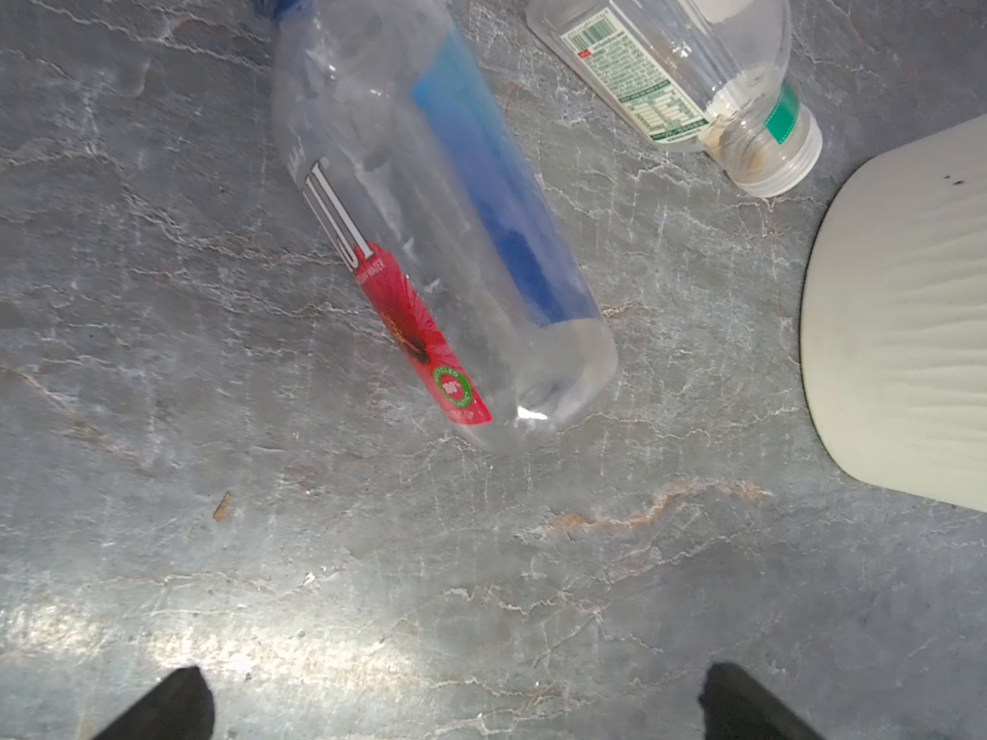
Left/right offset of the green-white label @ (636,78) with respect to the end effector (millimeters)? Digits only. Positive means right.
+84
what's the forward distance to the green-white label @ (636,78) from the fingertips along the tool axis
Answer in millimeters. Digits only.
185
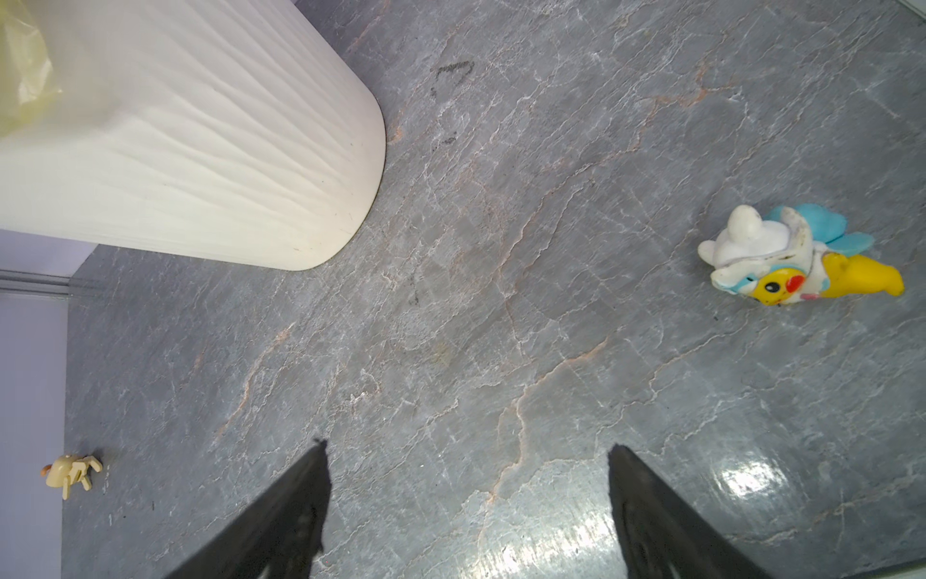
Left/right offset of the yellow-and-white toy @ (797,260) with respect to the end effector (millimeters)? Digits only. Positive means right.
+156
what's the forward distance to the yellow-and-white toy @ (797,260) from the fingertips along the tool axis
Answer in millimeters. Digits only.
76
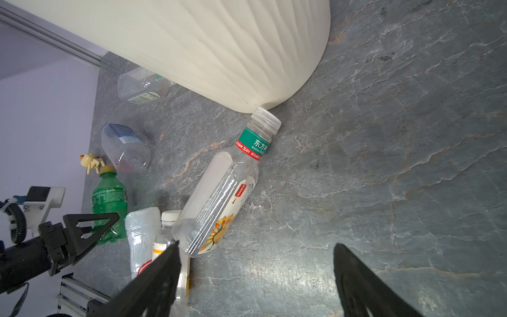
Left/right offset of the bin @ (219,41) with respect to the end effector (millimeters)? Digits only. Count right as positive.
-27
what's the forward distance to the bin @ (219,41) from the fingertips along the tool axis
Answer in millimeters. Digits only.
101
